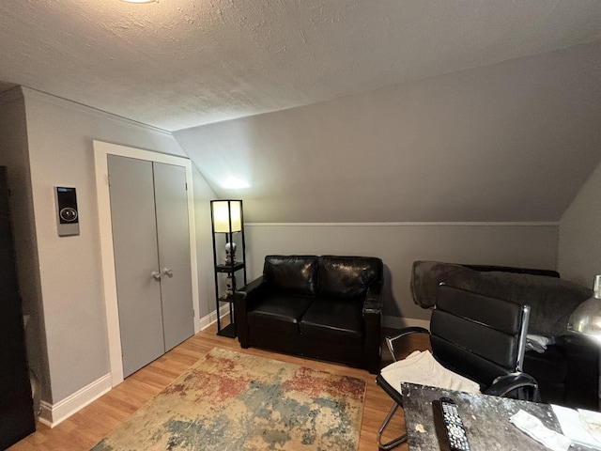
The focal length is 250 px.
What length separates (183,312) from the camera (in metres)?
3.02

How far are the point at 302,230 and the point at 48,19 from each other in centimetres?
286

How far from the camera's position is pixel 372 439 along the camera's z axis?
1.69 m

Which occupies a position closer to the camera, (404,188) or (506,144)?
(506,144)

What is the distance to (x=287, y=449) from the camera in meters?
1.63

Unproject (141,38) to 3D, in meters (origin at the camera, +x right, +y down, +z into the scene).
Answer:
(-0.77, -0.90, 1.23)

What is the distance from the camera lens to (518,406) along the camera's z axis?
1.06m

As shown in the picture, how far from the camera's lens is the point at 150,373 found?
97.1 inches

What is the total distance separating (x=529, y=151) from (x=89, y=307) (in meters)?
3.82

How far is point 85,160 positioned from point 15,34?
1.06 m

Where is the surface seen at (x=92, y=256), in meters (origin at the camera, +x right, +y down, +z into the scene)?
(-1.74, 0.26, 2.13)

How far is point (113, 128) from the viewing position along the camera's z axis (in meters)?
2.28

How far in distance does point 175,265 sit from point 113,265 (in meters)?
0.67

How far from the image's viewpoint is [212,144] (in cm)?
276

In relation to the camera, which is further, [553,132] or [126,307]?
[126,307]

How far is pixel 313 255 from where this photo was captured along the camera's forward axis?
349 centimetres

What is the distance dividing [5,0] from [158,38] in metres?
0.51

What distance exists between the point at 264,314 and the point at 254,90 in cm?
211

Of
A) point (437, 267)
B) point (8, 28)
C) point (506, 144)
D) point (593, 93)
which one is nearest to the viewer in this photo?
point (8, 28)

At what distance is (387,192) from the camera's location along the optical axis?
2750 millimetres

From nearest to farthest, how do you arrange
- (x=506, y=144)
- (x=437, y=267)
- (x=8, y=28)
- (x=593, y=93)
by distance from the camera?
1. (x=8, y=28)
2. (x=593, y=93)
3. (x=506, y=144)
4. (x=437, y=267)

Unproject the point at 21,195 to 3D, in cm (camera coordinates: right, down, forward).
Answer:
(-200, -21, 182)

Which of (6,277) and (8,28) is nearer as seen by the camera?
(8,28)
